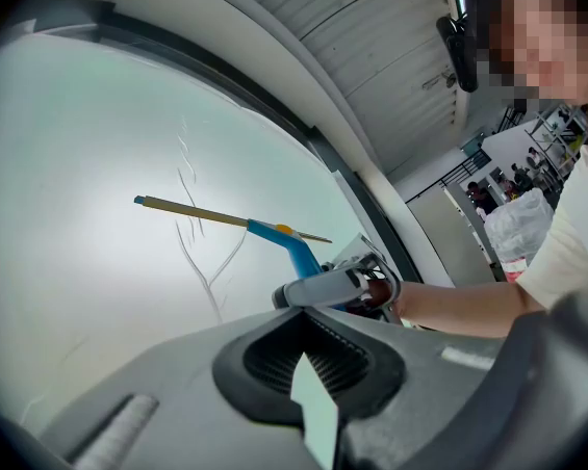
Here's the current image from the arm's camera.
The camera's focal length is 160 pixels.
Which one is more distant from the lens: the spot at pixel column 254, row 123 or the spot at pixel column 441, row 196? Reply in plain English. The spot at pixel column 441, row 196 lies farther out.
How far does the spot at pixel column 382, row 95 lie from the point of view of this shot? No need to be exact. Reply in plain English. Roughly 1.18m from the viewpoint.
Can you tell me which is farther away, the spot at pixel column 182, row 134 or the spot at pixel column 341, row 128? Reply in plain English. The spot at pixel column 341, row 128, it's more distant.
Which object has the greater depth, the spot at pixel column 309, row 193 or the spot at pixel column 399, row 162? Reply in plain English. My answer is the spot at pixel column 399, row 162.
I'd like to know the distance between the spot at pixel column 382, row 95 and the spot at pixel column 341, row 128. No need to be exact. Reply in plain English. It comes to 0.72m.
